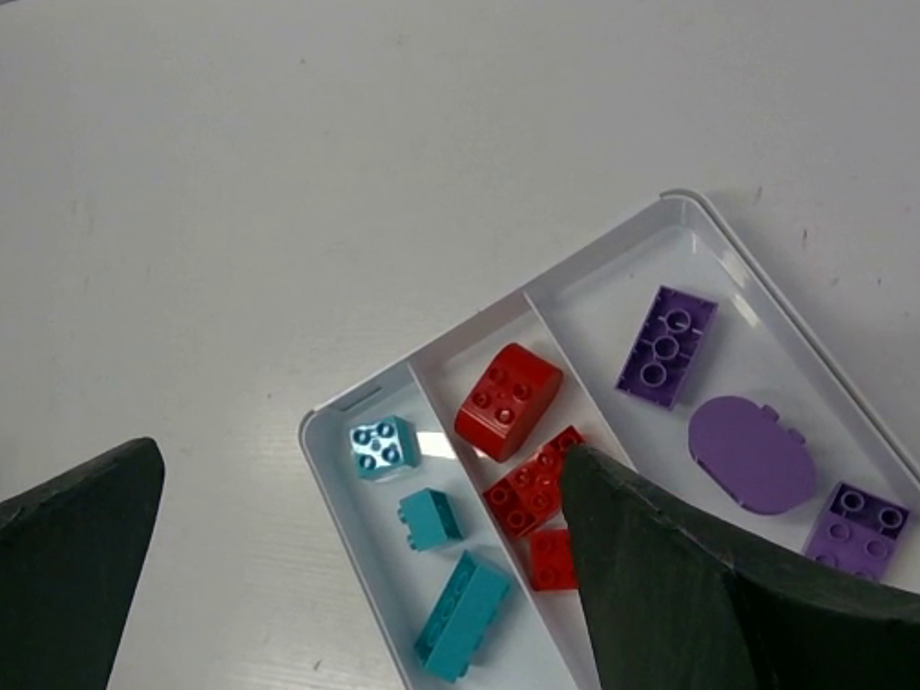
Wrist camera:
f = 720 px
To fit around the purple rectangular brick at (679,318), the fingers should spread 3 centimetres.
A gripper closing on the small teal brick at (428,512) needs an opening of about 3 centimetres.
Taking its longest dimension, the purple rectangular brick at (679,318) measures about 6 centimetres.
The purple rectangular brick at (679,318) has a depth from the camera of 39 centimetres.
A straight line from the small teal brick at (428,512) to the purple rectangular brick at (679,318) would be 17 centimetres long.
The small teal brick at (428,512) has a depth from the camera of 40 centimetres.
